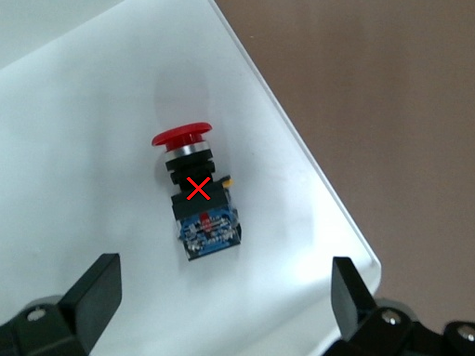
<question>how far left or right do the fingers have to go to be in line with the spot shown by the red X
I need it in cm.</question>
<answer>left by 2.2 cm</answer>
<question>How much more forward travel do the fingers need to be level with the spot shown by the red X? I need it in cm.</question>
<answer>roughly 5.6 cm</answer>
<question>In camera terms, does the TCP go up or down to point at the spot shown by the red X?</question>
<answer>up</answer>
